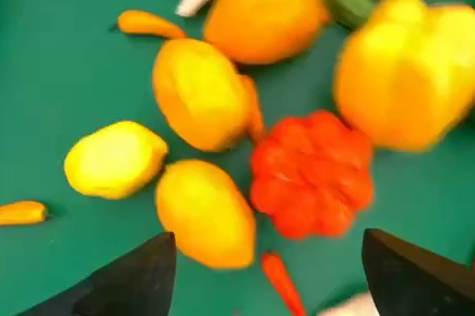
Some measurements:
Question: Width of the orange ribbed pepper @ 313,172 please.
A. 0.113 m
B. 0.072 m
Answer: B

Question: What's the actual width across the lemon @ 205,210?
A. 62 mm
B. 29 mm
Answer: A

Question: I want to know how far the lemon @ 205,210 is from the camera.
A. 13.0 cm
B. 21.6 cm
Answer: B

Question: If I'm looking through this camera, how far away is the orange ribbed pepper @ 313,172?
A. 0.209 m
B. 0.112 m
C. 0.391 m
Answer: A

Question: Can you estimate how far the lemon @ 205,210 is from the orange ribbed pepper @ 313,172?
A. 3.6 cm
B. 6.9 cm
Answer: B

